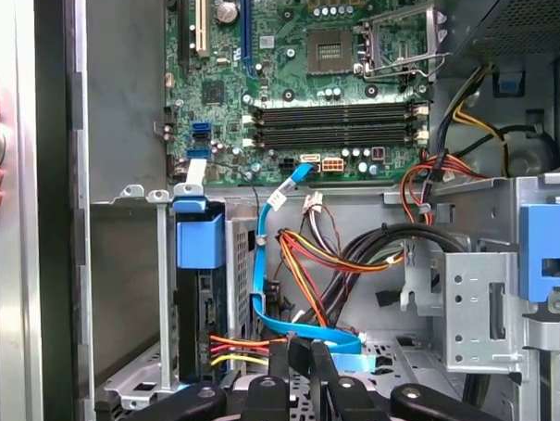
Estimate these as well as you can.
At which pixel can you see the motherboard, and how far away, in cm?

(305, 72), 34 cm

